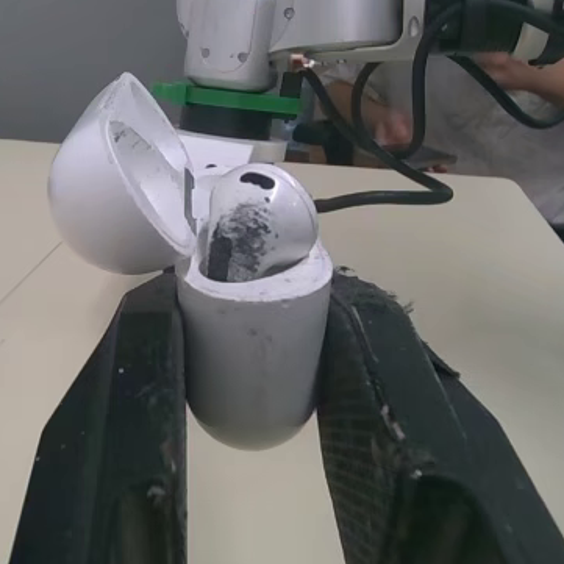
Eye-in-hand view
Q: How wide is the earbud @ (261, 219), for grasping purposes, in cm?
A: Around 1.4 centimetres.
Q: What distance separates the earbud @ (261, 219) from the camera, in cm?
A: Around 7.5 centimetres.
